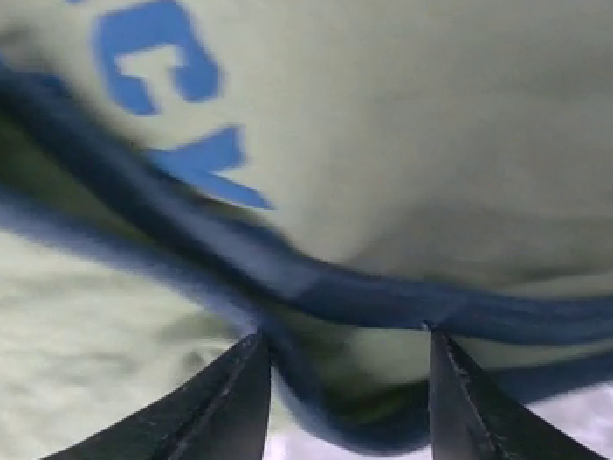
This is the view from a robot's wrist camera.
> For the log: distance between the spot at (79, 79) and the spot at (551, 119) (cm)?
Best guess: 9.3 centimeters.
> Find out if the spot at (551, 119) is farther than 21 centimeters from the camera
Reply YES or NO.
NO.
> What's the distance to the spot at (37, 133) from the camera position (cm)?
The depth is 15.1 centimeters.
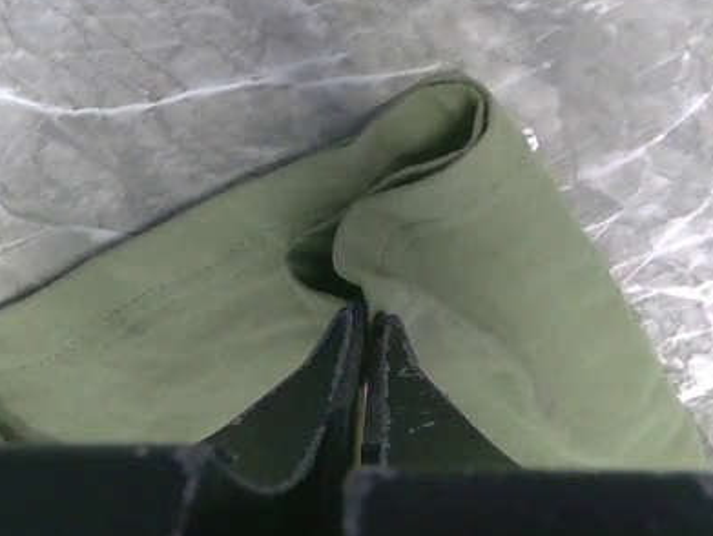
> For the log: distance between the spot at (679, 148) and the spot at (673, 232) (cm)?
Best guess: 3.0 centimeters.
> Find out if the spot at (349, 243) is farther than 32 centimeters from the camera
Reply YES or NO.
NO.
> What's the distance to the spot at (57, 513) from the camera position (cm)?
The depth is 3.3 centimeters.
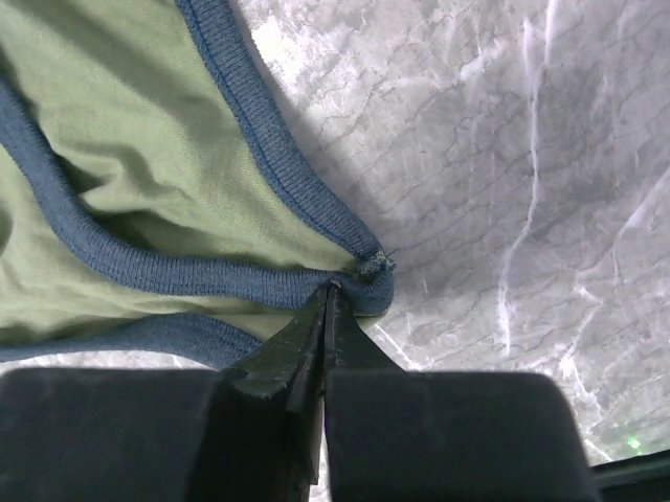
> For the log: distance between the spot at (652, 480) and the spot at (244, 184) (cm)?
Best guess: 21.0 centimeters.
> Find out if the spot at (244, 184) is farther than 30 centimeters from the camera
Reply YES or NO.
NO.
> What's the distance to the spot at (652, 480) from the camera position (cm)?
The depth is 17.7 centimeters.
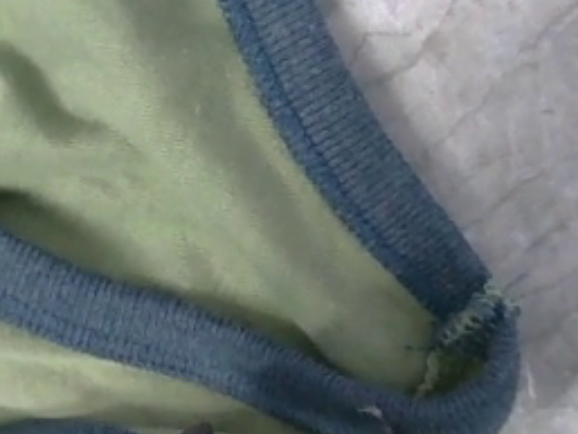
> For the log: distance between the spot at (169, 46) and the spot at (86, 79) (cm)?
Best guess: 1.5 centimeters.
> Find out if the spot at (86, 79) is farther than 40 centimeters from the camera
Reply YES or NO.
NO.
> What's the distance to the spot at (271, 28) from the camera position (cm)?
The depth is 13.8 centimeters.
